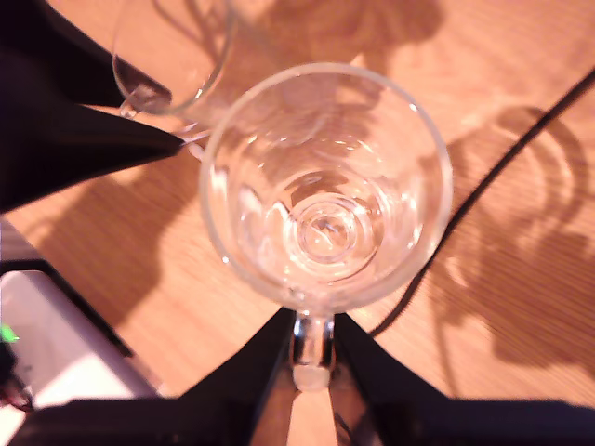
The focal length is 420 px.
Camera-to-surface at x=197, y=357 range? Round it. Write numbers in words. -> Thirty centimetres
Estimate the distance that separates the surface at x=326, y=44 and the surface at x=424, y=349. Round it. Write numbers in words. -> Nineteen centimetres
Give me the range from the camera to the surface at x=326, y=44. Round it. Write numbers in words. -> Twenty-seven centimetres
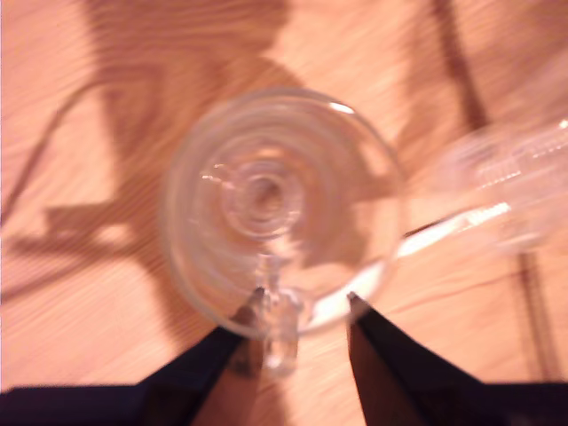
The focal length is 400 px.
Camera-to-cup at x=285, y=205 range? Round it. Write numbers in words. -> Twenty-one centimetres
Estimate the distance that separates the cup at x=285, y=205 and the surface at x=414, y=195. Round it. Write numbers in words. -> Seven centimetres
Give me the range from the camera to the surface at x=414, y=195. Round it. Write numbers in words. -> Twenty-two centimetres
